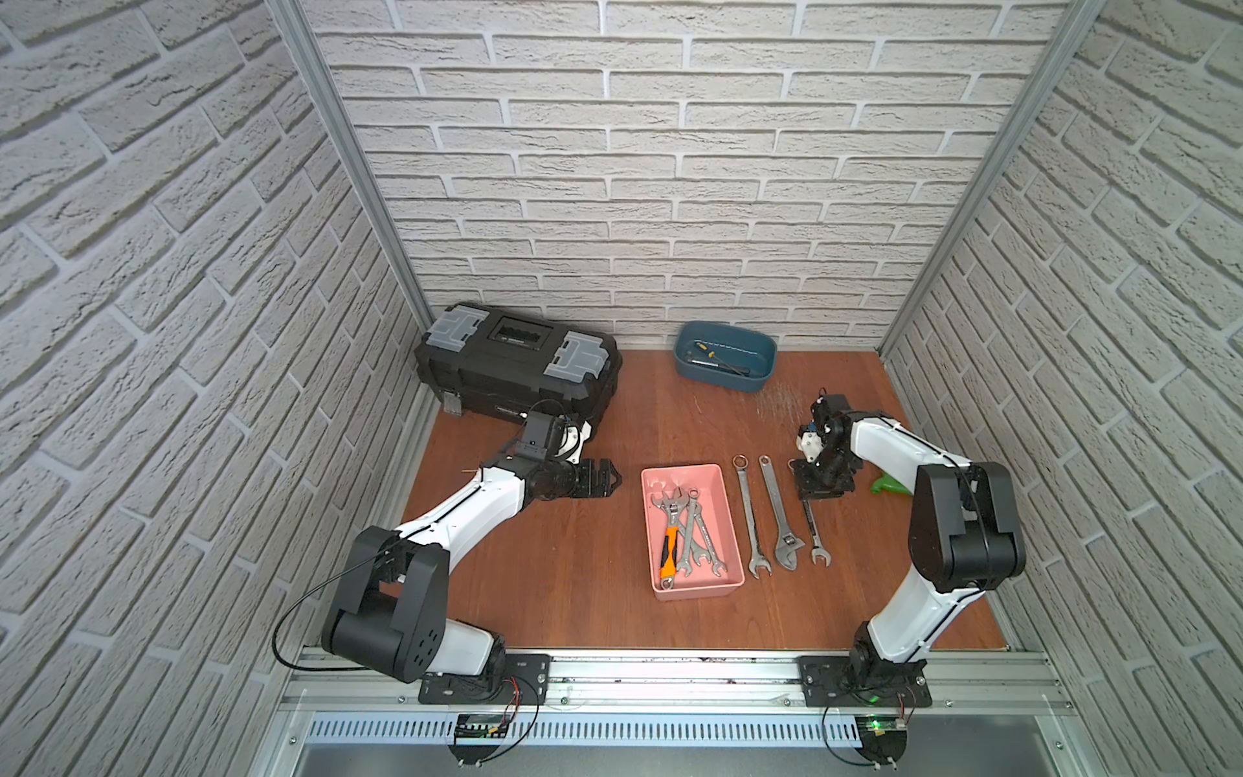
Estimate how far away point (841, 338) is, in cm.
124.0
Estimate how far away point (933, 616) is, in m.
0.560
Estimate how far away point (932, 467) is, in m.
0.521
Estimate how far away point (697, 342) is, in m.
1.223
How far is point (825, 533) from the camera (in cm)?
92.0
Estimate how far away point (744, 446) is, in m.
1.048
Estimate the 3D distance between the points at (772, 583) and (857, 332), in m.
0.716
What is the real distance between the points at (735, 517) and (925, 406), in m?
0.560
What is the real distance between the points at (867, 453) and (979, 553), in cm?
19.9
